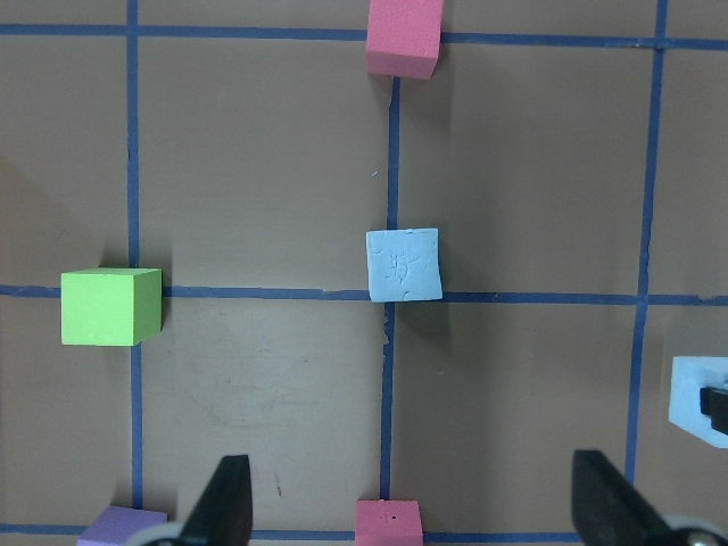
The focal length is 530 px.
<question>Tell me how far into the scene point (338, 231) sits, measured from the camera. Give it in centimetres. Roughly is fine.</question>
<answer>Approximately 50cm</answer>
<question>In three-dimensional space, how far apart are point (162, 264) and point (338, 231) (centimetres)? Roughly is fine.</question>
<answer>Approximately 17cm</answer>
<question>Checking: how far is point (314, 98) from my camera right now (centimetres)? Roughly is fine.</question>
<answer>Approximately 49cm</answer>
<question>In this photo, does point (162, 264) lie less than 30cm from the point the shot was taken from? Write 1 for yes and 0 for no.</question>
<answer>0</answer>
